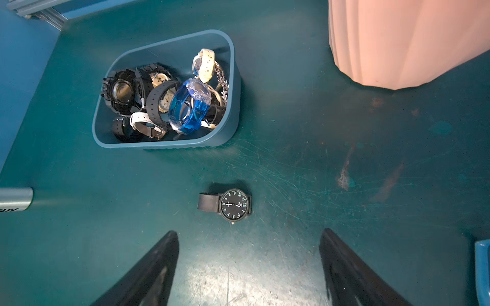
1. what sideways move puts the gripper in line with the watch at (x=230, y=204)?
0.8 inches left.
2. Along the approach axis only, how far from the fingertips to the watch at (x=230, y=204)?
(A) 4.4 inches
(B) 1.6 inches
(C) 2.6 inches
(A) 4.4 inches
